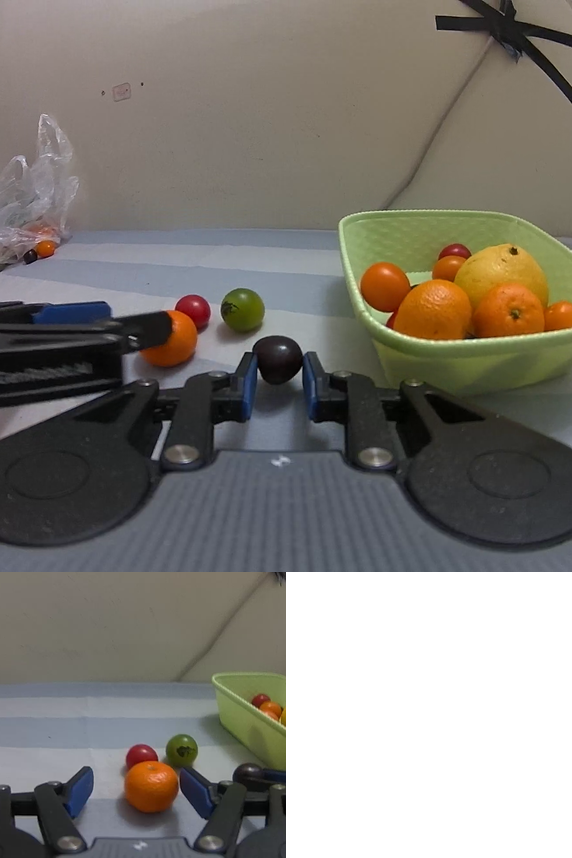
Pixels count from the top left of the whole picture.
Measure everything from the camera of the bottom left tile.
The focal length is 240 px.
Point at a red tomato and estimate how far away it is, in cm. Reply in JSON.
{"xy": [141, 754], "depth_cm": 18.8}
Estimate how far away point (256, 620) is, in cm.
38.8
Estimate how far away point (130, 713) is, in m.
0.289
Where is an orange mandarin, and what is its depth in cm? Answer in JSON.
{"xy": [151, 786], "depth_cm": 15.0}
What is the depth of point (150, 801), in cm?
15.2
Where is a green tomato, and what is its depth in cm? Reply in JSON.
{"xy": [181, 750], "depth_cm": 19.7}
